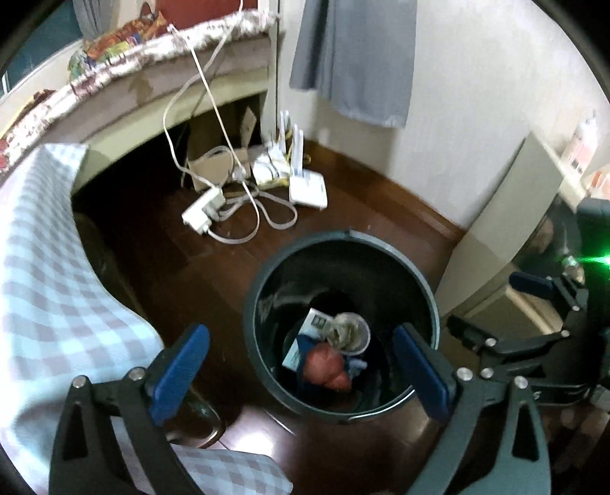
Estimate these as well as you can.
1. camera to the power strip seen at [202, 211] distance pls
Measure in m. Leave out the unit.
0.598
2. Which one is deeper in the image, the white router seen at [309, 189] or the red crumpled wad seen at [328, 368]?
white router
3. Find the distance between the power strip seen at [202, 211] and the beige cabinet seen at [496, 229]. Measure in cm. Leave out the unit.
70.5
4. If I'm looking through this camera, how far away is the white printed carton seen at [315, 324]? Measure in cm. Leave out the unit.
45.5
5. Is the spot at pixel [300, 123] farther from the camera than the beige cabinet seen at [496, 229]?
Yep.
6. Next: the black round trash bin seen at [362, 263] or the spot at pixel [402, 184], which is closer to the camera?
black round trash bin seen at [362, 263]
